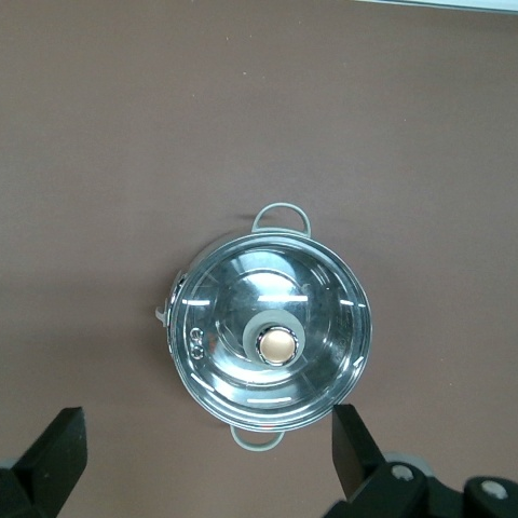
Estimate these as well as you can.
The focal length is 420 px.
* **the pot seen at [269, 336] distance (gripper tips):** 28.8 cm.
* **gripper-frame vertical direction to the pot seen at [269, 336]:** Down.
